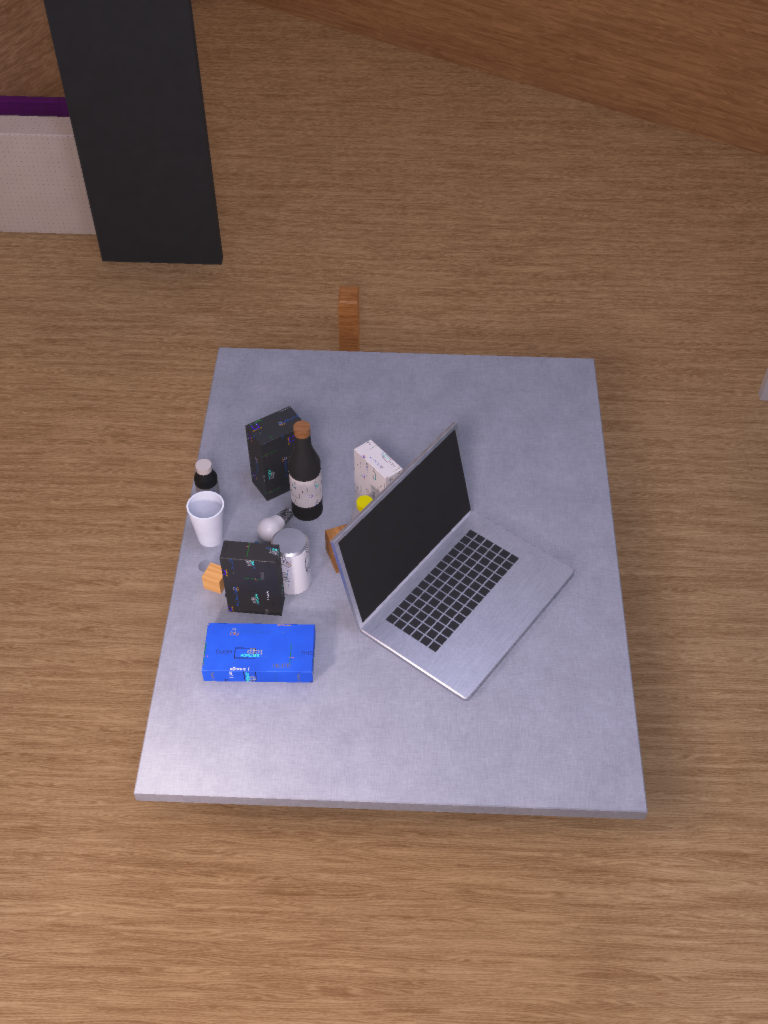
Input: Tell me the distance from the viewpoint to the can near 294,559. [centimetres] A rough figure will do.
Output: about 201 centimetres
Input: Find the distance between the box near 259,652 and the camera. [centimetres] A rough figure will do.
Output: about 197 centimetres
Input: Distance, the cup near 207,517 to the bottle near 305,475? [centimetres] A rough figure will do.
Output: about 22 centimetres
